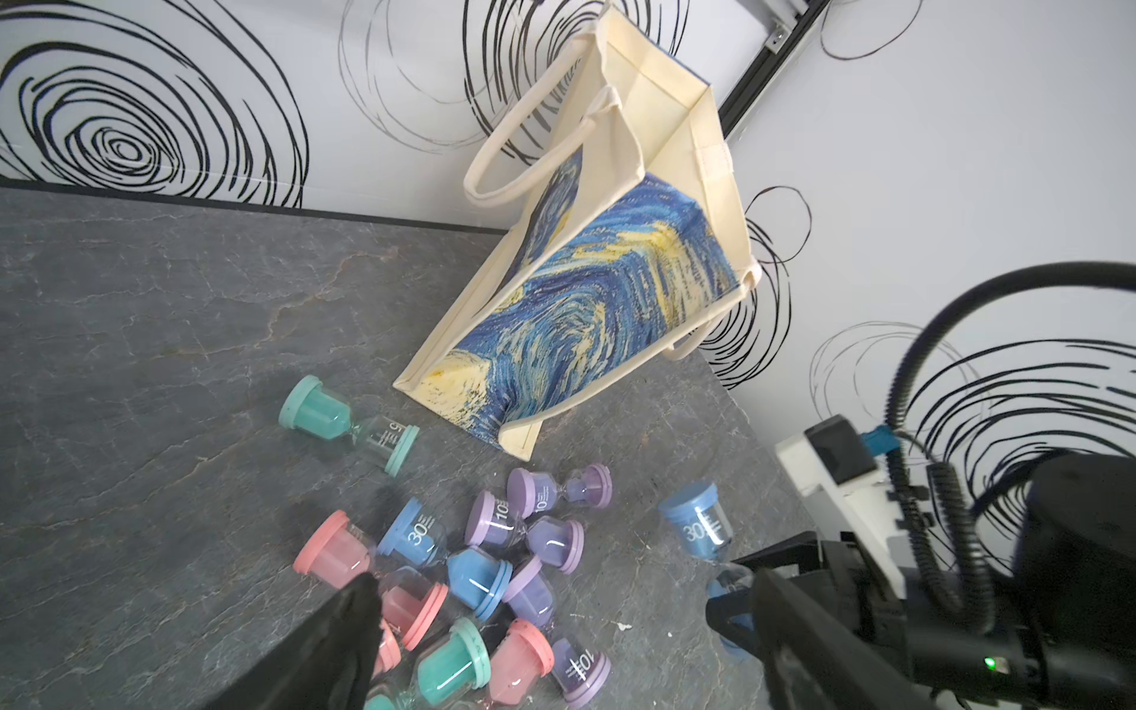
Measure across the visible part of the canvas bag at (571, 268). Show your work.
True size ≈ 42.8 cm
Edges: (443, 417), (714, 102)
Size in pixels = √((714 − 443)² + (417 − 102)²) = 416 px
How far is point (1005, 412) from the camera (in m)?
0.497
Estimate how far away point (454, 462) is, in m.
0.390
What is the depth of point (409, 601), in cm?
28.4
